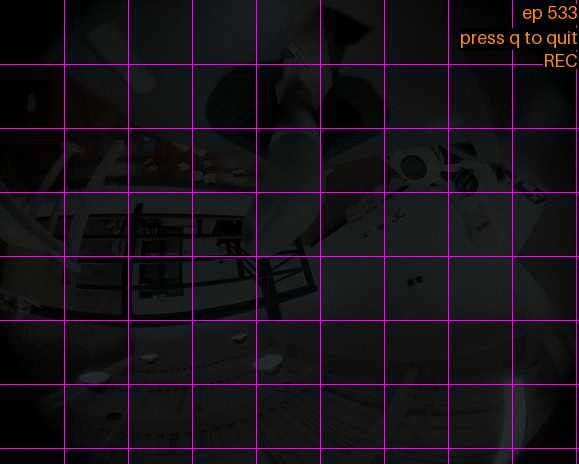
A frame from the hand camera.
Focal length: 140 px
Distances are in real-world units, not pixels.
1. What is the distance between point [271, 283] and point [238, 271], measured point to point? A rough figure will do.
approx. 1.9m
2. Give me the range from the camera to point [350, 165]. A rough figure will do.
approx. 1.2m
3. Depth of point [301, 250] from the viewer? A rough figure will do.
approx. 1.4m
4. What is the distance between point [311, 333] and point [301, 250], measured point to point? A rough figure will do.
approx. 2.9m
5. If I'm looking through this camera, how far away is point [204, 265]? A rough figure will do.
approx. 5.1m
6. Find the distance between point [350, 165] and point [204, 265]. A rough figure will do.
approx. 6.1m
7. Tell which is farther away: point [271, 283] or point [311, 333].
point [311, 333]
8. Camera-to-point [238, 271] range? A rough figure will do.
approx. 3.4m
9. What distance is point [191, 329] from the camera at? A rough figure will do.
approx. 3.8m
